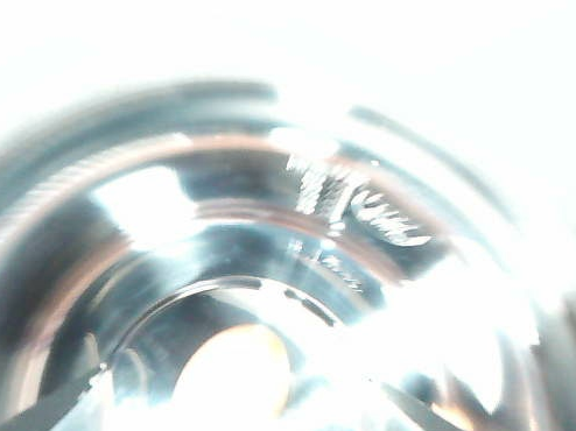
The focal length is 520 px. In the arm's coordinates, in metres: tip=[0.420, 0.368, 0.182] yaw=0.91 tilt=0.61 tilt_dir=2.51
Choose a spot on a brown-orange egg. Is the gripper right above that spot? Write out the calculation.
Brown-orange egg: at (237, 367)
Spot straight below the gripper: (243, 393)
Error right in the picture ≈ -0.003 m
Error up in the picture ≈ 0.013 m
Picture right, in the arm's axes = (cos(yaw), sin(yaw)) = (cos(0.91), sin(0.91)) = (0.614, 0.790)
Picture up, in the arm's axes = (-sin(yaw), cos(yaw)) = (-0.790, 0.614)
Move = error right × picture right + error up × picture up = -0.003 × (0.614, 0.790) + 0.013 × (-0.790, 0.614) = (-0.012, 0.006) m
Goal = tip + move = (0.420, 0.368) + (-0.012, 0.006) = (0.408, 0.374) m
Length of the move = √((-0.012)² + 0.006²) = 0.013 m
Lined up (within 0.02 m)? 0.013 < 0.02, so yes
